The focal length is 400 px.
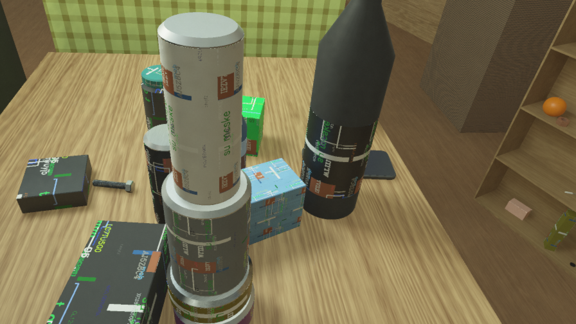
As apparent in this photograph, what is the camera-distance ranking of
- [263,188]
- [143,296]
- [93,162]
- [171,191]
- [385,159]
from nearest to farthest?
[171,191], [143,296], [263,188], [93,162], [385,159]

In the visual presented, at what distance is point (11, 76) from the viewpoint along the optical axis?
2.866 feet

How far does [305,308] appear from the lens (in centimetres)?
45.3

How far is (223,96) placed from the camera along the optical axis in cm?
25.7

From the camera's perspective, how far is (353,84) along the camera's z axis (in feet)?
1.442

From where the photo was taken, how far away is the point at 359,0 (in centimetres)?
41.6

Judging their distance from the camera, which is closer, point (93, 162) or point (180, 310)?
point (180, 310)

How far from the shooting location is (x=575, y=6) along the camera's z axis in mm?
1369

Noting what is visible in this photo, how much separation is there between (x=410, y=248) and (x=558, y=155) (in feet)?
4.916

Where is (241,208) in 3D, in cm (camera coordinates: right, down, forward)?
(-3.7, 3.7, 32.3)

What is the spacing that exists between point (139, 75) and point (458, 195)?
1.585 meters

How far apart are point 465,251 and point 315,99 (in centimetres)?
141.5

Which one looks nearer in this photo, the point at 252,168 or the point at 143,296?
the point at 143,296

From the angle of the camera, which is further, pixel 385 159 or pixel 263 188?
pixel 385 159

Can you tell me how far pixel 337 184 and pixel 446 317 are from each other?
200 millimetres

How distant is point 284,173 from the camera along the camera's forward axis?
521mm

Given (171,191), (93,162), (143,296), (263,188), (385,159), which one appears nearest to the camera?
(171,191)

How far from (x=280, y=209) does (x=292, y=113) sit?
322 millimetres

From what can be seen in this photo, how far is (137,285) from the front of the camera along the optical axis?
37.9 centimetres

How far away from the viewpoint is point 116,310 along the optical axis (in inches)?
14.07

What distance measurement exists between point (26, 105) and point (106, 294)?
1.705ft

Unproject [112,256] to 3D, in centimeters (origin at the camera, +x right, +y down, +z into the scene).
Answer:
(-17.5, 9.5, 40.2)

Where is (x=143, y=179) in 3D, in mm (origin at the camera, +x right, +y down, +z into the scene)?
(-215, 26, 597)
